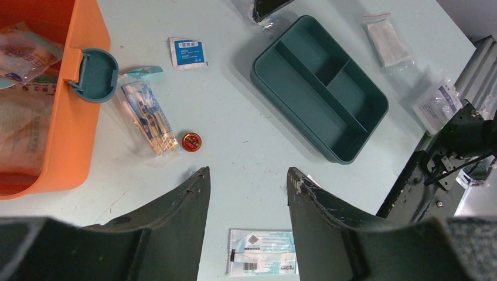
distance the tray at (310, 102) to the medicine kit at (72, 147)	326 millimeters
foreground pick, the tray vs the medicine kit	the medicine kit
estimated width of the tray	216 millimeters
